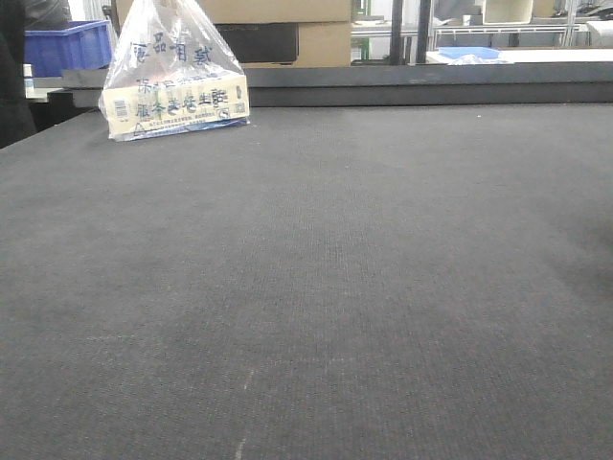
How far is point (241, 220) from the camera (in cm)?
47.1
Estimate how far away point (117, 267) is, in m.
0.383
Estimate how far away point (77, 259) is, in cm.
40.0
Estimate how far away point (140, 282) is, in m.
0.362
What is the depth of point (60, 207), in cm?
51.4
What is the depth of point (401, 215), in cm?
47.6
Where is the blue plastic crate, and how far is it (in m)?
(82, 44), 1.760 m
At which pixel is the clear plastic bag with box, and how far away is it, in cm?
(168, 80), 77.9 cm
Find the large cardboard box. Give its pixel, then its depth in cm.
(324, 27), 97.6 cm
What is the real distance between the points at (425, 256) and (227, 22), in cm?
77.1
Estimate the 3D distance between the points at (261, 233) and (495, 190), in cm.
28.2
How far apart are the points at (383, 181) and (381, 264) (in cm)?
21.0
